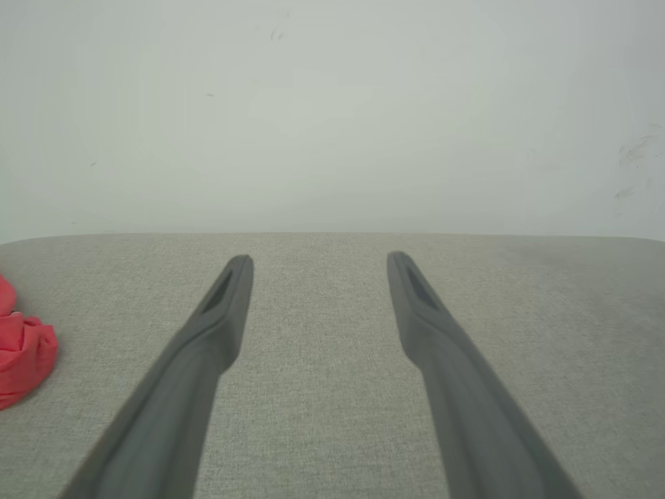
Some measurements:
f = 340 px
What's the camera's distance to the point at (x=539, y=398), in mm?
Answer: 255 millimetres
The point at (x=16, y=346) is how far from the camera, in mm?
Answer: 233 millimetres
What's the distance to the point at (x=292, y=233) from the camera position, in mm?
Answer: 484 millimetres
